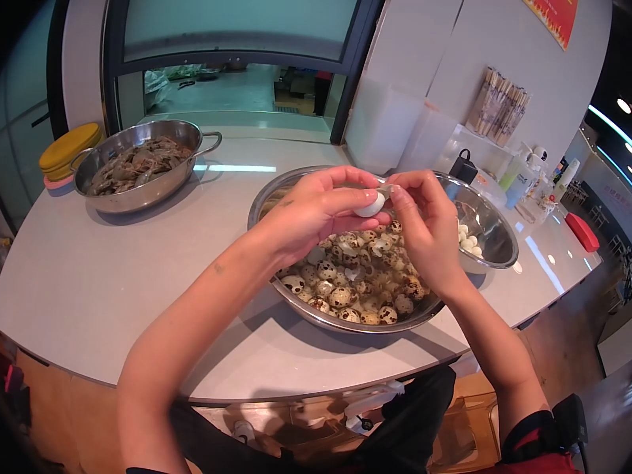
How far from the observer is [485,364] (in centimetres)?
21.6

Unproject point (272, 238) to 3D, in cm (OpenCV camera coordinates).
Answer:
(-3.4, 0.1, 18.5)

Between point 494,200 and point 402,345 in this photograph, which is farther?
point 494,200

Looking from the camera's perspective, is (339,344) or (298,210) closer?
(298,210)

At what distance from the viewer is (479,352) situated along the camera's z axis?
0.220 meters

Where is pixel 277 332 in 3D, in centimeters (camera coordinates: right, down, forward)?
(-5.1, 12.1, 28.9)

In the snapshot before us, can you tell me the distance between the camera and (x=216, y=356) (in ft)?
0.812

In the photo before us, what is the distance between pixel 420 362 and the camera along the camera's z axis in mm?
287

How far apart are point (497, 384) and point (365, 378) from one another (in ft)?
0.614

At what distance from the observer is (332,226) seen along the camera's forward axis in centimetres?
23.9

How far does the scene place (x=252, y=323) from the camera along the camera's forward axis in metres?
0.290

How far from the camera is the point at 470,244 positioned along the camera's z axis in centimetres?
46.3

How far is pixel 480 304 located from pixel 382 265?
157 millimetres

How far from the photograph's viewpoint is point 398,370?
0.275 m

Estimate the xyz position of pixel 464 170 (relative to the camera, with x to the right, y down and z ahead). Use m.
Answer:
(0.375, -0.171, 0.516)

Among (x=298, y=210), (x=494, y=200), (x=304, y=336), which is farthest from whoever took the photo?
(x=494, y=200)

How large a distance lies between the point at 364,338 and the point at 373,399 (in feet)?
1.132

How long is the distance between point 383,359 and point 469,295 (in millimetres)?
147

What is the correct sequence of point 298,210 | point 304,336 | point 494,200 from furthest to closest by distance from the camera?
point 494,200, point 304,336, point 298,210

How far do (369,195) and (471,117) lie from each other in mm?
706

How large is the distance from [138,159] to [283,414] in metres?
1.005

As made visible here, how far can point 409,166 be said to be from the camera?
572 millimetres
